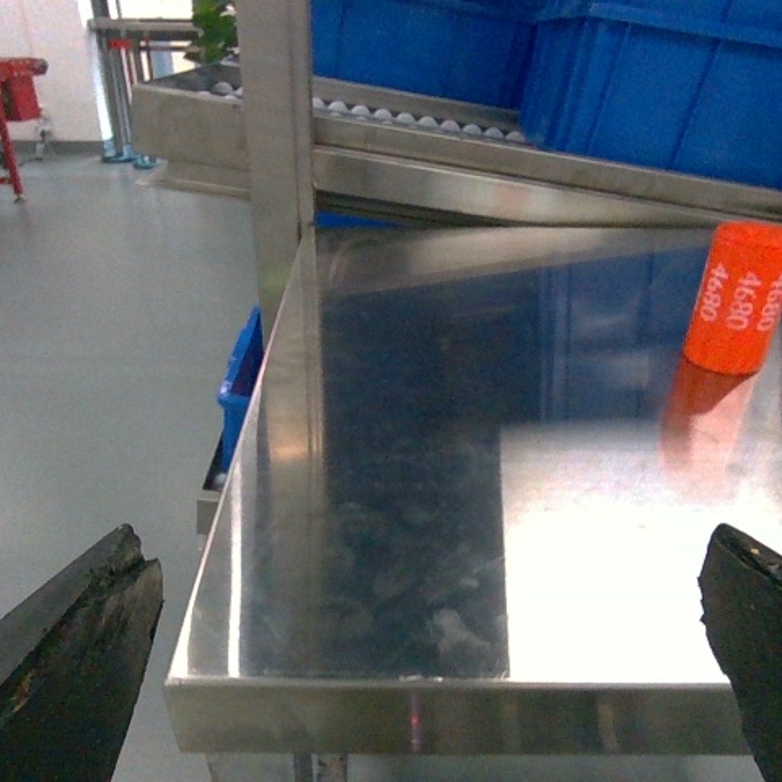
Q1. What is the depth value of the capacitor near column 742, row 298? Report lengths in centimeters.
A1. 39 centimeters

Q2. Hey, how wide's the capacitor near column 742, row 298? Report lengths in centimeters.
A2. 5 centimeters

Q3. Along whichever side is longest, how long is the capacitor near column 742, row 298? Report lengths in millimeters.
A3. 94 millimeters

